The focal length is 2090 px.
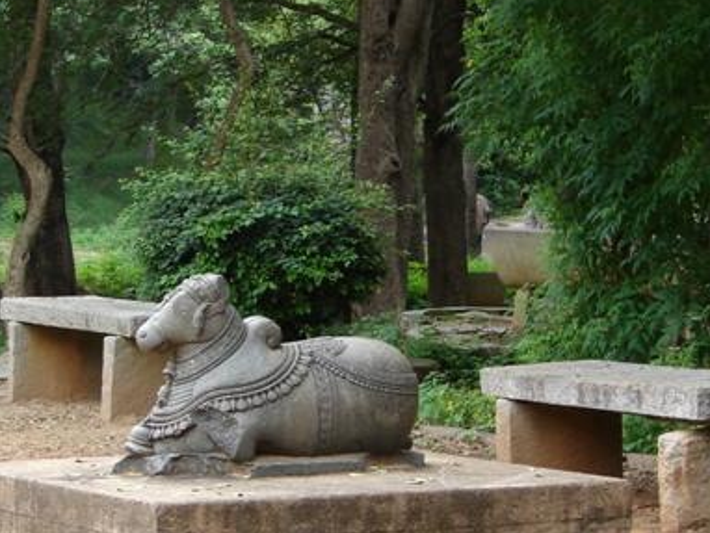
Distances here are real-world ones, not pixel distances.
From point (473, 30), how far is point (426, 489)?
9.92 meters

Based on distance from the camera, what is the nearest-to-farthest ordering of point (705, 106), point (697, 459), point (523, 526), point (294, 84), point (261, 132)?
point (523, 526)
point (697, 459)
point (705, 106)
point (261, 132)
point (294, 84)

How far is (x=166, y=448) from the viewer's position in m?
6.44

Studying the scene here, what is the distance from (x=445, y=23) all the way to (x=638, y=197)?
9.90 m

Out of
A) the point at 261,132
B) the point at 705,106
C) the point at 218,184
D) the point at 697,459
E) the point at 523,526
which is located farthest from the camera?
the point at 261,132

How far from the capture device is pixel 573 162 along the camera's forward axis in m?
14.2

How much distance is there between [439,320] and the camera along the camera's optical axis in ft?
69.9

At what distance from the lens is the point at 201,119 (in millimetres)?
23179

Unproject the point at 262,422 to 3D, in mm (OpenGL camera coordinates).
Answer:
(-285, -485, -6488)

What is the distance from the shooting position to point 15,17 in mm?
23591

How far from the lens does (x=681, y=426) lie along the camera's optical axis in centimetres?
1417

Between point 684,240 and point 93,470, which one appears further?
point 684,240

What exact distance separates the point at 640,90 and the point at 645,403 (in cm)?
352

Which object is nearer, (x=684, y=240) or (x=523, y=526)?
(x=523, y=526)

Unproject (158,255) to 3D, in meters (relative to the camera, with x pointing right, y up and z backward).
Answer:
(-1.53, 0.09, -16.28)

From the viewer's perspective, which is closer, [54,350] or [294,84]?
[54,350]

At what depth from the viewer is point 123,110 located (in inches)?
1003

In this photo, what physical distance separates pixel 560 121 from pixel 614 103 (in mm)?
447

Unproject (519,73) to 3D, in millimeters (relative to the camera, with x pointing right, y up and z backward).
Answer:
(1111, 1307, -14329)

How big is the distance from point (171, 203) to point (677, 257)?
4.24m

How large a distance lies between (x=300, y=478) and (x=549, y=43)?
26.7 feet

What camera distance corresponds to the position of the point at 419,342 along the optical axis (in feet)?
55.2

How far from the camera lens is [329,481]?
6.25 metres
